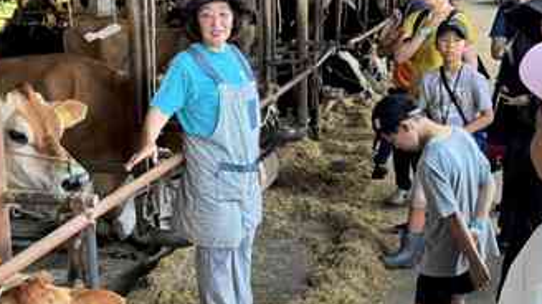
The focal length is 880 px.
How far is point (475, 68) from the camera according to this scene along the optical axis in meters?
5.73

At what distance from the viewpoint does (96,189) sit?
6.68m

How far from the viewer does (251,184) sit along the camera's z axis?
484 cm

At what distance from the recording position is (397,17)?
1150 cm

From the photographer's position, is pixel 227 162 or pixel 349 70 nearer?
pixel 227 162

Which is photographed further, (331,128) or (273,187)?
(331,128)

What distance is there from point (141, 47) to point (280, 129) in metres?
3.02

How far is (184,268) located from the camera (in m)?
5.89

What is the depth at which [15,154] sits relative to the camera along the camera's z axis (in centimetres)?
486

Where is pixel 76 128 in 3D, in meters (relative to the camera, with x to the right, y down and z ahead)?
(-1.45, -0.18, 6.49)

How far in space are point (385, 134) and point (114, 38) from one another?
5.93 m

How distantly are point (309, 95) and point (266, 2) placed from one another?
2.45 metres

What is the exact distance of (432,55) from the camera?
666cm

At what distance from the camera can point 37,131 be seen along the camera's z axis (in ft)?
16.0

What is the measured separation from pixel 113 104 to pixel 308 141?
3685 millimetres

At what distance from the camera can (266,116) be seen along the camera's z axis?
7.22 meters

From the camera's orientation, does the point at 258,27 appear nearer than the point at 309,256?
No

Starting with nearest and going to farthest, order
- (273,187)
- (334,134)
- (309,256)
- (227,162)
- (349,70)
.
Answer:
(227,162)
(309,256)
(273,187)
(334,134)
(349,70)

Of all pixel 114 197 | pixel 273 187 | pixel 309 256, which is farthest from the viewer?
pixel 273 187

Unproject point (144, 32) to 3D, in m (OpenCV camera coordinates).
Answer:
(-0.78, -0.73, 5.37)

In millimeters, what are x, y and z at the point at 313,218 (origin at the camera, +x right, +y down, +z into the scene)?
(349, 563, 7337)

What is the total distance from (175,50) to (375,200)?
2530 mm

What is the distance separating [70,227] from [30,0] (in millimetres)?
11398
